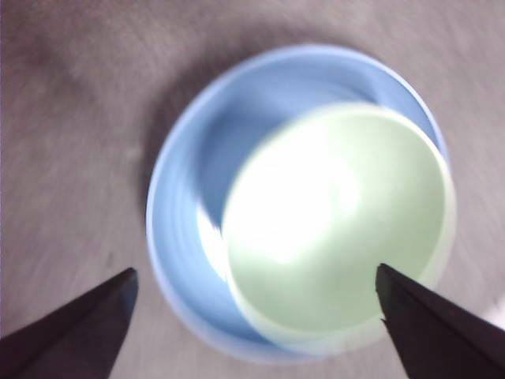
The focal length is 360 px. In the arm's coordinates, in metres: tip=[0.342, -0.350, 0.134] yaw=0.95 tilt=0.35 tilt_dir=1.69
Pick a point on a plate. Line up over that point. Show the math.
Plate: at (185, 229)
Spot straight below the gripper: (227, 233)
Offset right in the picture ≈ -0.018 m
Offset up in the picture ≈ -0.006 m
Picture right, in the arm's axes = (cos(yaw), sin(yaw)) = (cos(0.95), sin(0.95)) = (0.582, 0.813)
Picture up, in the arm's axes = (-sin(yaw), cos(yaw)) = (-0.813, 0.582)
Move = offset right × picture right + offset up × picture up = -0.018 × (0.582, 0.813) + (-0.006) × (-0.813, 0.582) = (-0.006, -0.018) m
Target = tip + move = (0.342, -0.350) + (-0.006, -0.018) = (0.336, -0.368) m
Distance to move = √((-0.006)² + (-0.018)²) = 0.019 m
Lined up already (within 0.02 m)? 0.019 < 0.02, so yes
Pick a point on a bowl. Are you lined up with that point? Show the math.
Bowl: at (339, 229)
Spot straight below the gripper: (227, 233)
Offset right in the picture ≈ 0.089 m
Offset up in the picture ≈ -0.014 m
Picture right, in the arm's axes = (cos(yaw), sin(yaw)) = (cos(0.95), sin(0.95)) = (0.582, 0.813)
Picture up, in the arm's axes = (-sin(yaw), cos(yaw)) = (-0.813, 0.582)
Move = offset right × picture right + offset up × picture up = 0.089 × (0.582, 0.813) + (-0.014) × (-0.813, 0.582) = (0.063, 0.064) m
Target = tip + move = (0.342, -0.350) + (0.063, 0.064) = (0.405, -0.286) m
Distance to move = √(0.063² + 0.064²) = 0.090 m
Lined up (within 0.02 m)? 0.090 ≥ 0.02, so no
